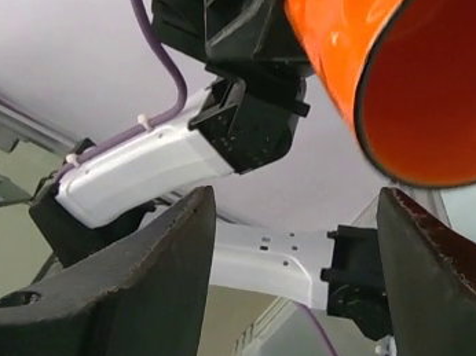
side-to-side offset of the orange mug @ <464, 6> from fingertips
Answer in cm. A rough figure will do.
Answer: From here, 6cm to the right.
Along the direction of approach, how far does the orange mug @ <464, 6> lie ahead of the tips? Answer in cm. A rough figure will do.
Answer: 8cm.
